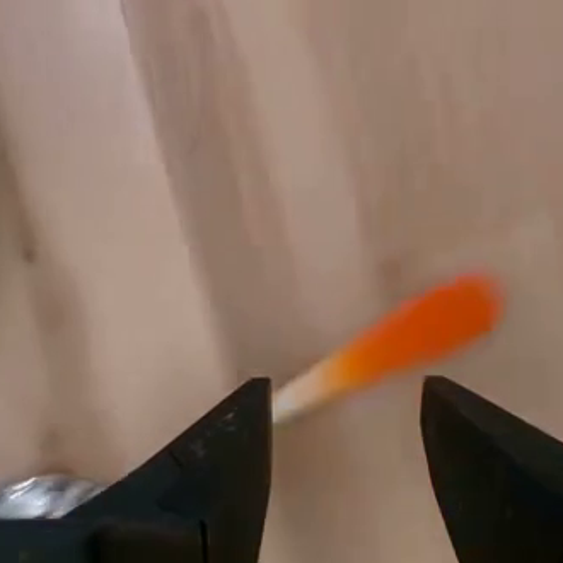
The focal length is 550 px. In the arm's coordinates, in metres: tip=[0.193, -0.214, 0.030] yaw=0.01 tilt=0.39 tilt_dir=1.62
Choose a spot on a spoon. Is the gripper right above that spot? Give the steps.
Spoon: pixel (376, 354)
Going straight down, the gripper lands at: (336, 387)
Offset right in the image ≈ 0.011 m
Offset up in the image ≈ 0.010 m
Image right, in the arm's axes = (cos(yaw), sin(yaw)) = (cos(0.01), sin(0.01)) = (1.000, 0.010)
Image up, in the arm's axes = (-sin(yaw), cos(yaw)) = (-0.010, 1.000)
Move = offset right * image right + offset up * image up = 0.011 * (1.000, 0.010) + 0.010 * (-0.010, 1.000) = (0.011, 0.010) m
Goal = tip + move = (0.193, -0.214) + (0.011, 0.010) = (0.204, -0.204) m
Length of the move = sqrt(0.011^2 + 0.010^2) = 0.015 m
Lined up (within 0.02 m)? 0.015 < 0.02, so yes
